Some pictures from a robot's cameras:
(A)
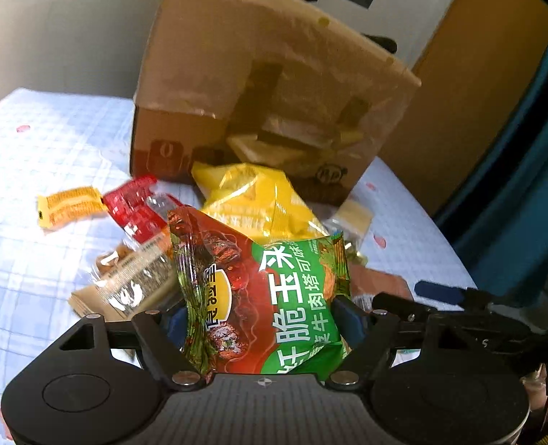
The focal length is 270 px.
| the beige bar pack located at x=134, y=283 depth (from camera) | 17.8cm |
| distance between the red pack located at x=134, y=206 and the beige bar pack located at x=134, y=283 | 8.1cm |
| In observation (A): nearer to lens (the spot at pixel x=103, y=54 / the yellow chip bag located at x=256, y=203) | The yellow chip bag located at x=256, y=203 |
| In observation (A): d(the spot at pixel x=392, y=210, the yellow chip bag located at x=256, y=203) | 31.2cm |
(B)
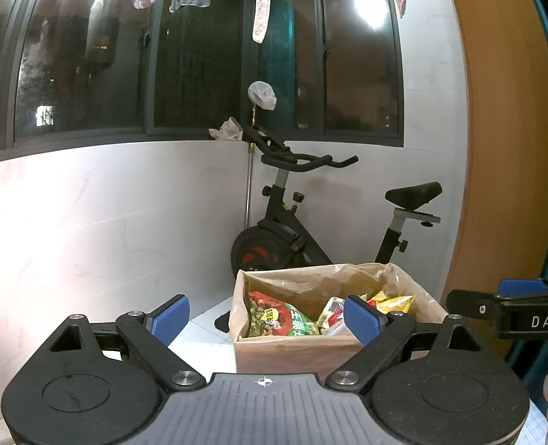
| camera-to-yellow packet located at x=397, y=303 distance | 37.8cm |
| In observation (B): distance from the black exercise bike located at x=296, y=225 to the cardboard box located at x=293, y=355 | 101.5cm |
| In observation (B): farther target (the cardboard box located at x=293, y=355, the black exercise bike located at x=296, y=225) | The black exercise bike |
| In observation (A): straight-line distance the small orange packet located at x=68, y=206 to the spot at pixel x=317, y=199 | 29.2cm |
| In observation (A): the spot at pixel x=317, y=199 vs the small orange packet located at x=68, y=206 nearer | The small orange packet located at x=68, y=206 |
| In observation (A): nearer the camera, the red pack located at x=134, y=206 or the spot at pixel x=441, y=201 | The red pack located at x=134, y=206 |
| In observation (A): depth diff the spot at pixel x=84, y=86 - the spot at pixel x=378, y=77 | 63.5cm |
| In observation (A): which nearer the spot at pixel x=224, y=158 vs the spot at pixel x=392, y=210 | The spot at pixel x=224, y=158 |
